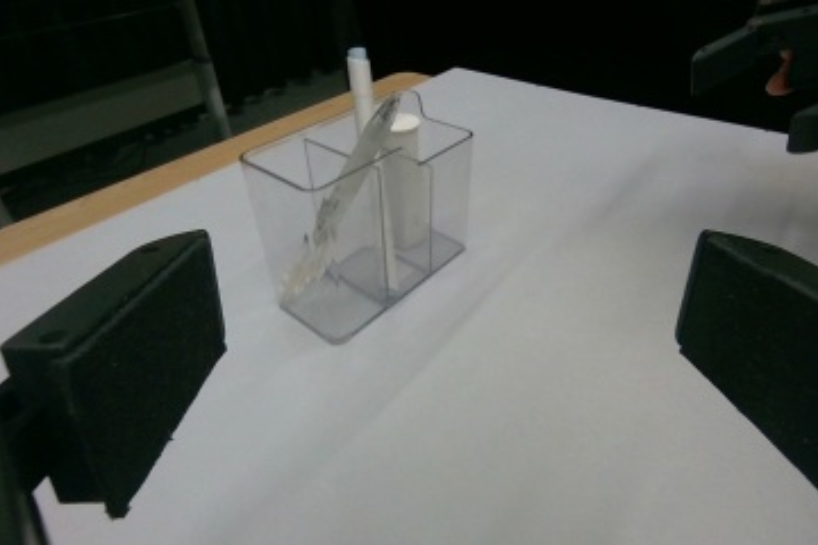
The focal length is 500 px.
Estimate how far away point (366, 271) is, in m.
0.277
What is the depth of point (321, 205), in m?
0.228
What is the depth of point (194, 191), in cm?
43.5
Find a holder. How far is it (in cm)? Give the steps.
Pixel: (401, 232)
Endpoints: (266, 256), (469, 183)
Size in the image = √((469 - 266)² + (256 - 183)²) = 216 px
Actual size ≈ 13.3 cm
Distance = focal length · actual size / size in the image = 500 · 13.3 / 216 = 30.8 cm
